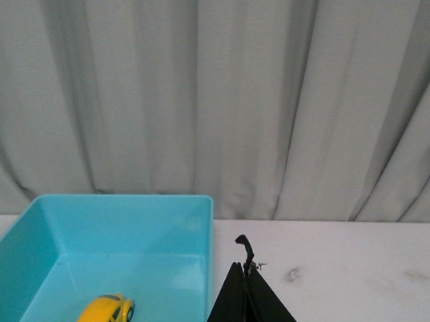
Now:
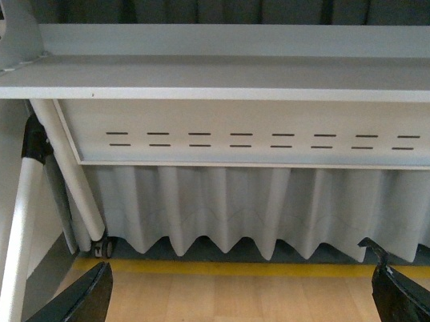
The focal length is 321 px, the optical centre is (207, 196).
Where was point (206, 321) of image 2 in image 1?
out of view
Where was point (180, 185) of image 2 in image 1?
hidden
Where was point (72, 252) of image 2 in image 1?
hidden
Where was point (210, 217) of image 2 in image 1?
hidden
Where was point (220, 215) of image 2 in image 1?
hidden
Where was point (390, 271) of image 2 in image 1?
on the gripper
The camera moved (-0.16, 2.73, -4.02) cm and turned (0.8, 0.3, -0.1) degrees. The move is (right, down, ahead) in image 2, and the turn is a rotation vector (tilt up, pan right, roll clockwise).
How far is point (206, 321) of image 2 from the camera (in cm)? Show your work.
Same point in image 1: out of view, so can't triangulate
Depth ≈ 73.6 cm
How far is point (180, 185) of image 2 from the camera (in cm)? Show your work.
Same point in image 1: hidden, so can't triangulate
Depth ≈ 79.9 cm
